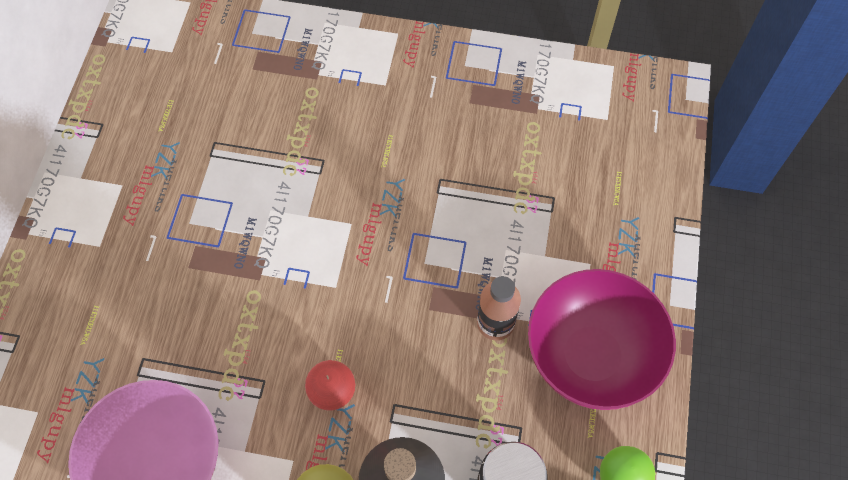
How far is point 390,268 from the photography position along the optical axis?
1283 mm

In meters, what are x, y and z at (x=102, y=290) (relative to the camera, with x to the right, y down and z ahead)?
(-0.444, 0.070, 1.269)

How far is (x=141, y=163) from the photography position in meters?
1.35

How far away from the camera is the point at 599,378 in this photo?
1.21 metres

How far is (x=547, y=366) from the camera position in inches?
47.17

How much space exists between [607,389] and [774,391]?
1.11 m

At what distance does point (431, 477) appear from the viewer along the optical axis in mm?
905

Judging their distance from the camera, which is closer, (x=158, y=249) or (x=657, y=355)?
(x=657, y=355)

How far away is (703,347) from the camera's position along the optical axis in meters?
2.18

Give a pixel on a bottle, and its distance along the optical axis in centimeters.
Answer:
(498, 308), 115.0 centimeters

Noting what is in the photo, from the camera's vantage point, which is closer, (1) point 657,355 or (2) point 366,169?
(1) point 657,355

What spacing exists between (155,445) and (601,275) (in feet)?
2.02

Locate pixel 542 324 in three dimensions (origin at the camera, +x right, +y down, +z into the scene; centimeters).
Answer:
(15.6, 11.2, 121.4)

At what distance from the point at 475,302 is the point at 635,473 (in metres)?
0.31

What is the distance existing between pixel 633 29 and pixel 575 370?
5.301ft

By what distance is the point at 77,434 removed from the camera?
111.6 centimetres

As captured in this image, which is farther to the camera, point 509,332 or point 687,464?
point 687,464

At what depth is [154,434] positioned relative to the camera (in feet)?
3.87
